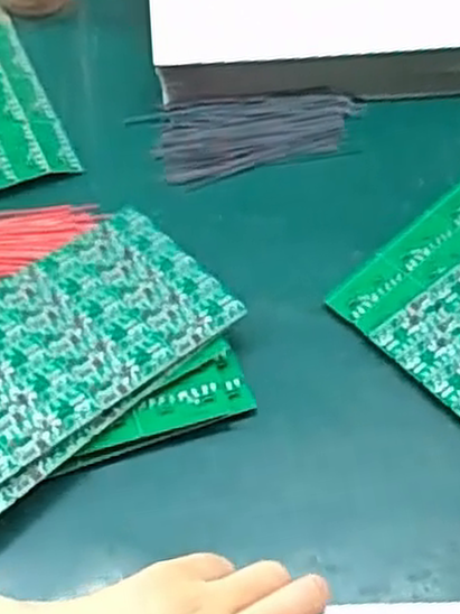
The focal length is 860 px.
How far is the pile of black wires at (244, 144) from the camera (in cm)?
55.4
